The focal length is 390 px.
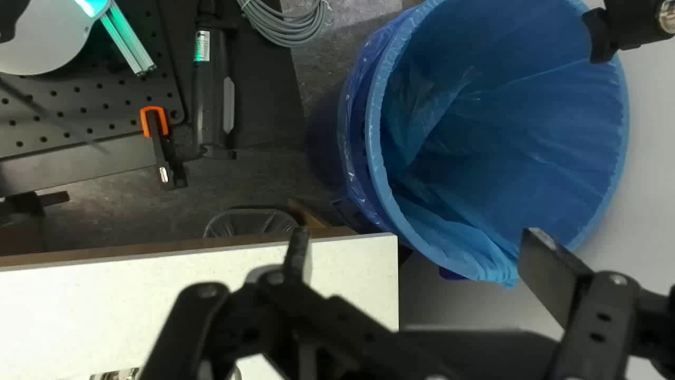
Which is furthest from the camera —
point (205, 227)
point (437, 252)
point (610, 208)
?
point (205, 227)

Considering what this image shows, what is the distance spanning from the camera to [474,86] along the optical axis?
3.561 ft

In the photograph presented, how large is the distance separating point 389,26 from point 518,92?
0.416 m

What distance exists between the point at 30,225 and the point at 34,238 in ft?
0.161

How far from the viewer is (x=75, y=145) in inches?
19.29

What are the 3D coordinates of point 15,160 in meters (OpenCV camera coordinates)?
(-0.398, -0.037, 0.476)

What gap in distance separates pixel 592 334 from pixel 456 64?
1.088 metres

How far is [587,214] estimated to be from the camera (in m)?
0.789

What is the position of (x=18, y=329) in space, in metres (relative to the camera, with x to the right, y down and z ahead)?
(-0.408, 0.176, 0.493)

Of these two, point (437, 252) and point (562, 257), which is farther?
point (437, 252)

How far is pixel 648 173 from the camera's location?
28.79 inches

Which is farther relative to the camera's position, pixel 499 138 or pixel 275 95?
pixel 499 138

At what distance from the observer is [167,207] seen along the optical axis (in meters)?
1.408

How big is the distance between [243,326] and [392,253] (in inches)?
20.70

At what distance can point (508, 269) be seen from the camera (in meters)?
0.732

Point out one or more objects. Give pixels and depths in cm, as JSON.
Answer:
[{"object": "blue-lined bin", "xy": [507, 116], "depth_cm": 102.1}]

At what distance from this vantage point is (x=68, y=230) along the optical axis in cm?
134.5

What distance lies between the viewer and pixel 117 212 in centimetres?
137.0
